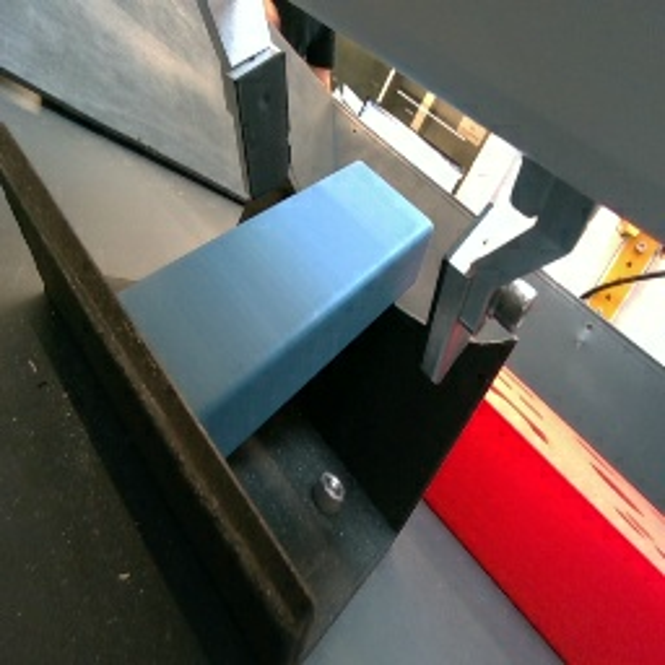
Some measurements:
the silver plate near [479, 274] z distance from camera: 11 centimeters
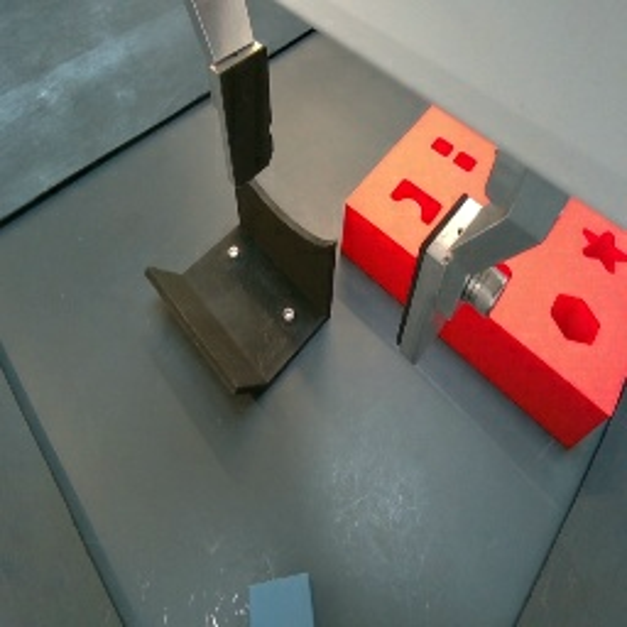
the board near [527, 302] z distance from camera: 29 centimeters
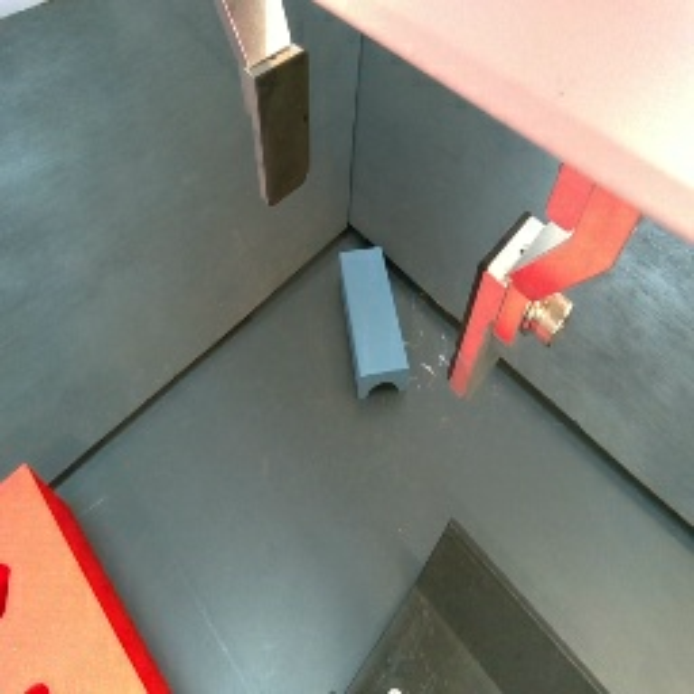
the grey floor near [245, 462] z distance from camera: 31 centimeters
